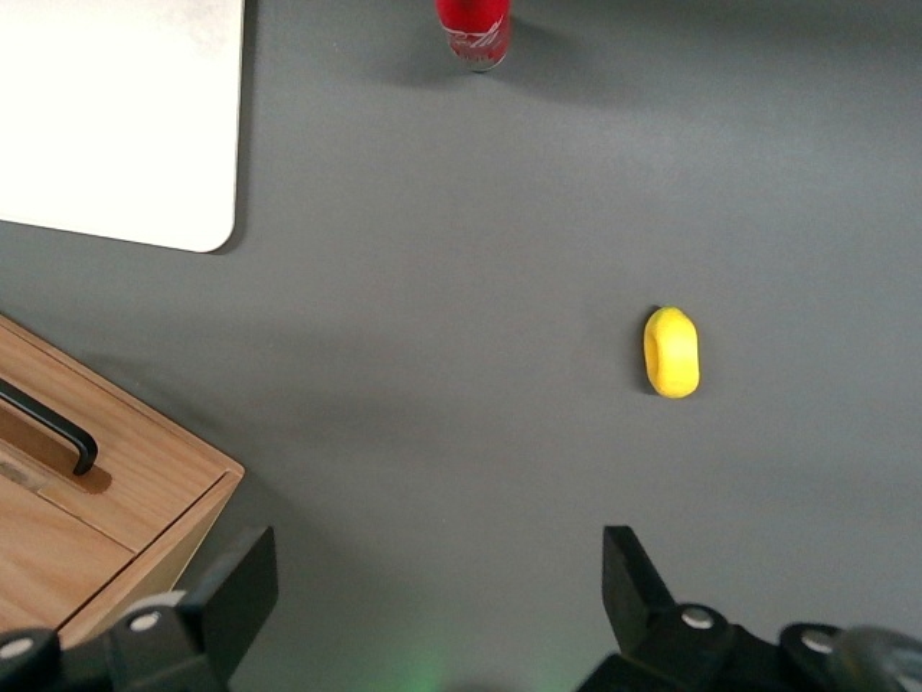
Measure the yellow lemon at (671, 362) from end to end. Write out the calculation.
Actual size ≈ 8.2 cm
Opposite edges: (668, 307), (674, 397)
Size in the image = sqrt((674 - 668)^2 + (397 - 307)^2) = 90 px
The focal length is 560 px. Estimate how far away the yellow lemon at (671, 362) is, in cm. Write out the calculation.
Depth = focal length * actual size / size in the image = 560 * 8.2 / 90 = 51.0 cm
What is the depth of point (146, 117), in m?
0.51
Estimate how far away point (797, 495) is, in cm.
57.9
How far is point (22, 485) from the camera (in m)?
0.42
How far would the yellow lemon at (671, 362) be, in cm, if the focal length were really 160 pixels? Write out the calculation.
Depth = focal length * actual size / size in the image = 160 * 8.2 / 90 = 14.6 cm
